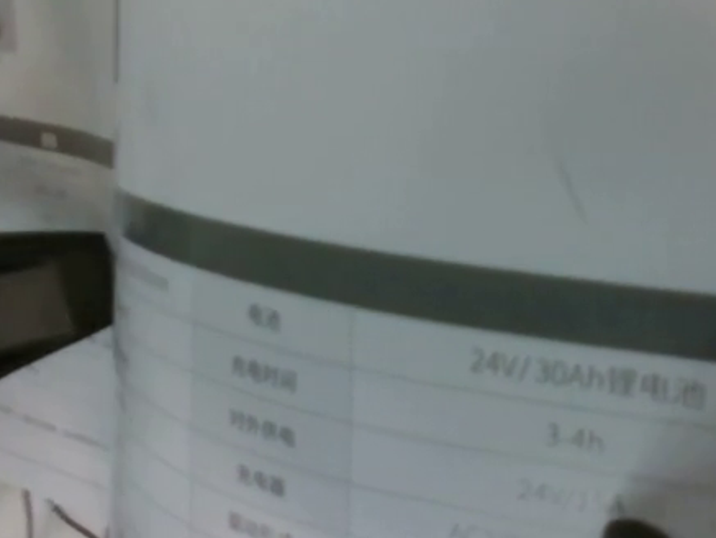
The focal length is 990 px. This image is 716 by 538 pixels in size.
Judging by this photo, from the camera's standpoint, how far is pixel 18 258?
250 millimetres

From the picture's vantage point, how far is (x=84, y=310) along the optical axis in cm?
25.7

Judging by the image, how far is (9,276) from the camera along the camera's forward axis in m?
0.25

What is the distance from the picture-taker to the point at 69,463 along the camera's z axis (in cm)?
29.7

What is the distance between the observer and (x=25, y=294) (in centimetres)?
25.0

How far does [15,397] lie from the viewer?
0.31 metres
